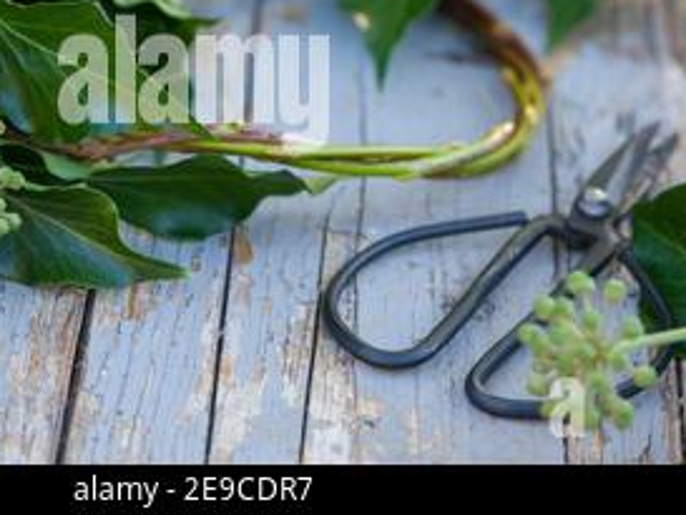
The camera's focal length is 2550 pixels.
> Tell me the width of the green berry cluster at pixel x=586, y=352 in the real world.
Maybe 4.3 cm.
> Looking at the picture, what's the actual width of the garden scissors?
Around 7.4 cm, I'd say.
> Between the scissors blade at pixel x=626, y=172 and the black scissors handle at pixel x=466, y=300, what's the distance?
I'd say 10.9 cm.
